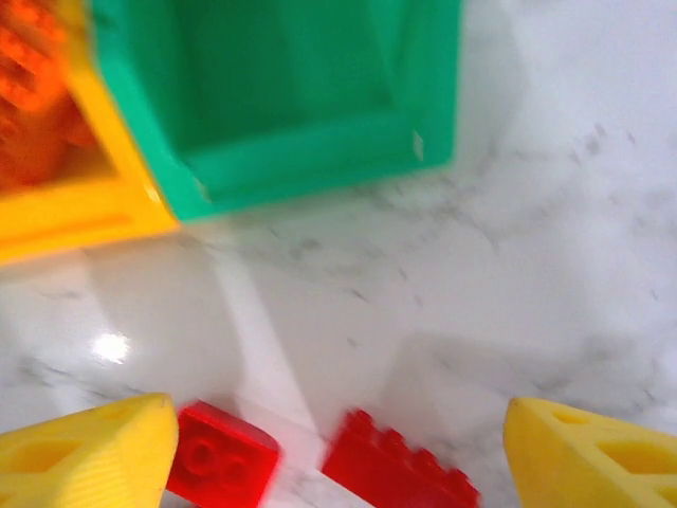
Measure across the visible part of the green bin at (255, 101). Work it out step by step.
True size: about 12.0 cm
Edges: (121, 110), (455, 110)
Size in the image = 455 - 121 = 334 px
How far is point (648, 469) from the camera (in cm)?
7.0
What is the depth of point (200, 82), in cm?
21.3
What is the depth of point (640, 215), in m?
0.198
